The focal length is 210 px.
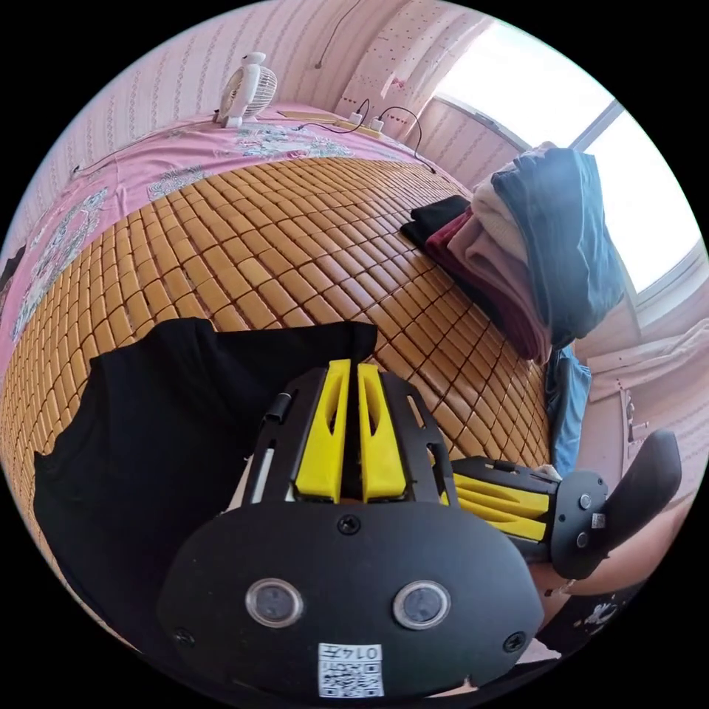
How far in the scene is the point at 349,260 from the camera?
227 millimetres

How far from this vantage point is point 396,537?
42 millimetres

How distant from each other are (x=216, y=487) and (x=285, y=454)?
0.102 meters

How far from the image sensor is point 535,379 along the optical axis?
288 millimetres

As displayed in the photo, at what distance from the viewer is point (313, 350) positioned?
0.548ft

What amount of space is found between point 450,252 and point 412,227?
0.080 m

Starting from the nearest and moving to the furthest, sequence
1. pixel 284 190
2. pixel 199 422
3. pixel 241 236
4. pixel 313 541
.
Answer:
pixel 313 541 → pixel 199 422 → pixel 241 236 → pixel 284 190

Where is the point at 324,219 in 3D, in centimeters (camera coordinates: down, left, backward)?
(-19.0, 4.3, -24.2)

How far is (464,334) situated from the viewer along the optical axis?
251 millimetres

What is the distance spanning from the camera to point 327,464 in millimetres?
66

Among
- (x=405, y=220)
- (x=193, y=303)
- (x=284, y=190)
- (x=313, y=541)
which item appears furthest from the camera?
(x=405, y=220)

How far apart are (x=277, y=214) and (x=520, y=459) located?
0.467 meters

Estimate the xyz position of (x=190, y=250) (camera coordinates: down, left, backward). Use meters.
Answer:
(-0.120, 0.181, -0.165)

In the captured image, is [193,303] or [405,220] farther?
[405,220]

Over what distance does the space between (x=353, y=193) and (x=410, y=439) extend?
1.275ft

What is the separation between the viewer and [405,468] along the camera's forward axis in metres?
0.066

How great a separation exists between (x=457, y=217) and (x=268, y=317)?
29.2 centimetres

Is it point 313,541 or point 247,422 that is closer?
point 313,541

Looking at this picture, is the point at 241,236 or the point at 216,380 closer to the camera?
the point at 216,380

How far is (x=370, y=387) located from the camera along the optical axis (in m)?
0.104

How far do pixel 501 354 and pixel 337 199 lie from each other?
0.347 m

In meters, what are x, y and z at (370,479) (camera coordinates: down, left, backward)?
(0.039, -0.005, -0.062)

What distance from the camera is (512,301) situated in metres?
0.224
